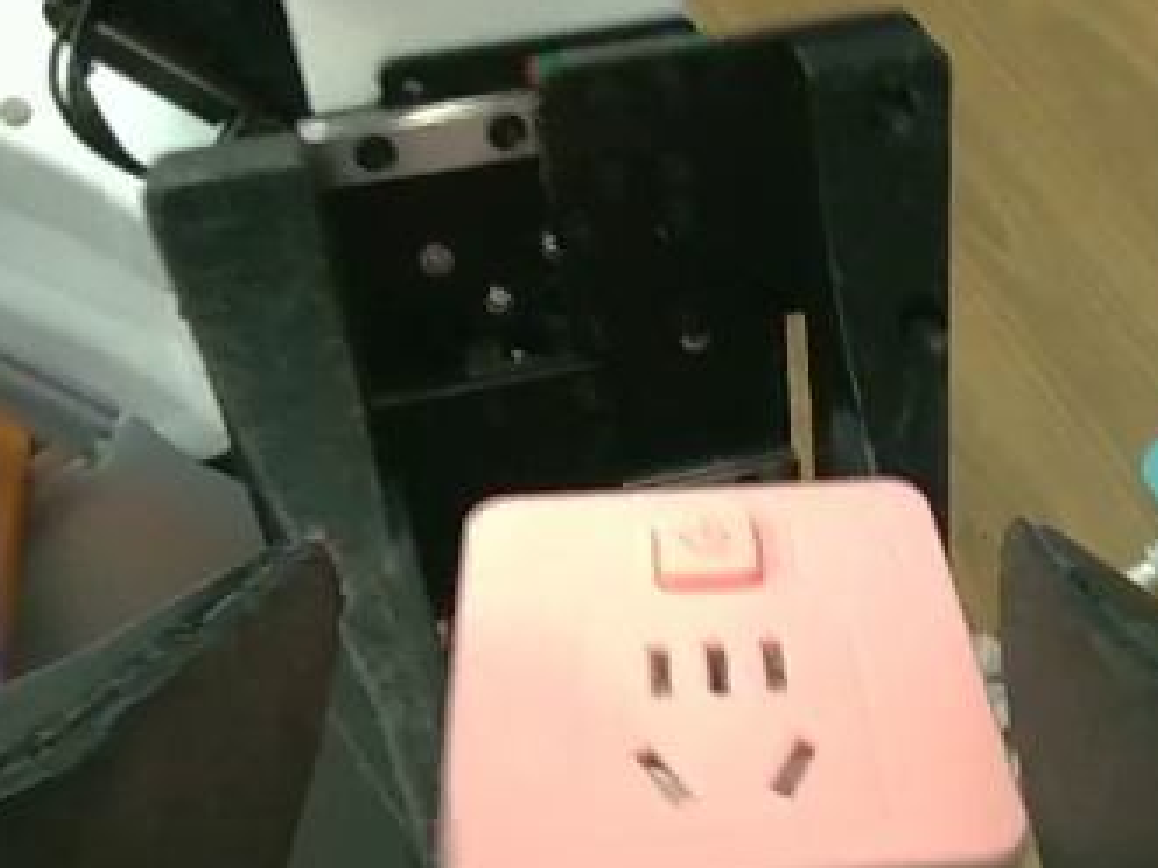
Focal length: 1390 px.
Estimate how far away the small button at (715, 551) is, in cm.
15.9
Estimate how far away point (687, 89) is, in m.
0.204
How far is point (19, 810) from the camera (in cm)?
8.3
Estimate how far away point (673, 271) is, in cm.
22.0
